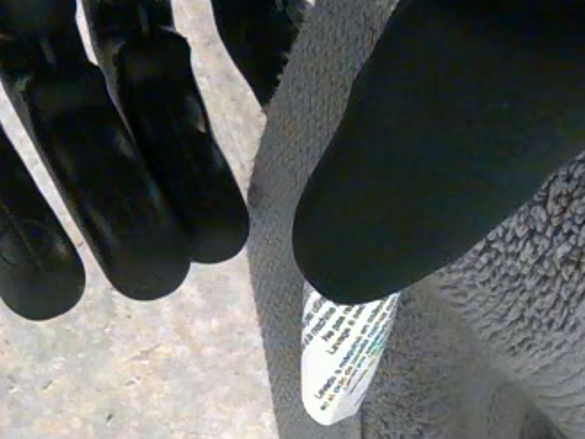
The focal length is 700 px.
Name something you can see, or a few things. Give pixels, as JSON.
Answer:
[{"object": "small white label", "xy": [342, 354]}]

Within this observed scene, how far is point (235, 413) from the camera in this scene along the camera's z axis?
67.6 cm

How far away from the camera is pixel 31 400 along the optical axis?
0.612 metres

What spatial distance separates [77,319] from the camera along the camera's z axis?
63.4cm

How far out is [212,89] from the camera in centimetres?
69.8

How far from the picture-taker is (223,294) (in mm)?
684

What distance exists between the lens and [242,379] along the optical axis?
683 millimetres

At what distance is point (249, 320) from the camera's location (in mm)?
692

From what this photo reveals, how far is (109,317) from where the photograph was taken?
2.114 ft
